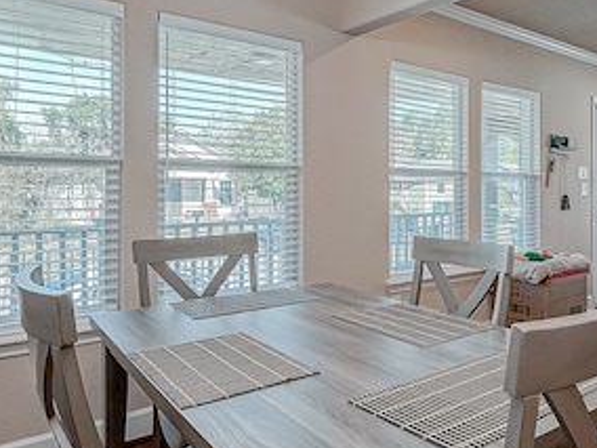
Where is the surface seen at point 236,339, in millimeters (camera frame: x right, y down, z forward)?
(-159, 339, 1711)

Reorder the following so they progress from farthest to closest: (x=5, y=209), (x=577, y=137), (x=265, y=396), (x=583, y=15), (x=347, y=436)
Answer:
1. (x=577, y=137)
2. (x=583, y=15)
3. (x=5, y=209)
4. (x=265, y=396)
5. (x=347, y=436)

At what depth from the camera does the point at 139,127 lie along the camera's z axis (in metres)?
2.82

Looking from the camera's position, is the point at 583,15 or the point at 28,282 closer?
the point at 28,282

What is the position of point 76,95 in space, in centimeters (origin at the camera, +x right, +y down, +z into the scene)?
(-97, -60, 272)

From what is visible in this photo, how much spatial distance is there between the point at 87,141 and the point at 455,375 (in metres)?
2.12

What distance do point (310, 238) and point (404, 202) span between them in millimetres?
812

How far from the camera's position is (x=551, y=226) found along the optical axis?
177 inches

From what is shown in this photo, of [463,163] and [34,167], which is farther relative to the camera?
[463,163]

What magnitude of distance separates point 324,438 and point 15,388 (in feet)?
6.70

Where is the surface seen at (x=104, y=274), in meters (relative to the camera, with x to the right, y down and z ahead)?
(-0.86, 0.22, 2.82)

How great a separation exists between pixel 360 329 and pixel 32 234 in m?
1.64

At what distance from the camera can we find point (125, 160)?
9.18 ft

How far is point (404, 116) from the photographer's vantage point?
3652 mm

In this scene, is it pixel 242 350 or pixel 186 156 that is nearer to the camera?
pixel 242 350

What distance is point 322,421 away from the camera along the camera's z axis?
110cm

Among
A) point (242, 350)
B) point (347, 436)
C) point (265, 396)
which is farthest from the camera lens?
point (242, 350)

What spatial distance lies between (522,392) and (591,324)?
0.53ft

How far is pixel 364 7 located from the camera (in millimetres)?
3093

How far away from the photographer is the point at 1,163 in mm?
2596

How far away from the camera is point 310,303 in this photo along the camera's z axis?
215 cm

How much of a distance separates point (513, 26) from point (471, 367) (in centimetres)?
366

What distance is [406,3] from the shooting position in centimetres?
278
